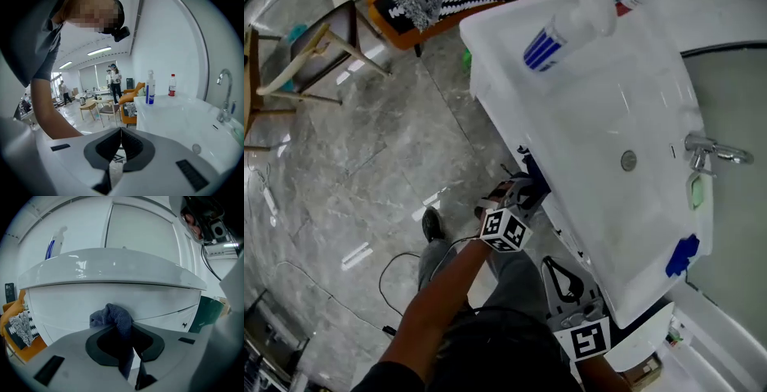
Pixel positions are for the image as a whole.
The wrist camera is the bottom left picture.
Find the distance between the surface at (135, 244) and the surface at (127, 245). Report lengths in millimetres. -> 119 millimetres.
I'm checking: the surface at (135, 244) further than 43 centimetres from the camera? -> Yes.
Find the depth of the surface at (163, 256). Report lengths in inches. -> 31 inches.
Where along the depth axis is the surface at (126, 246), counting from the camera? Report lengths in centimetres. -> 68 centimetres.
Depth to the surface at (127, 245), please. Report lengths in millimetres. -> 680 millimetres.
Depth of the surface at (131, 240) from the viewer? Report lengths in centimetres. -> 67 centimetres.
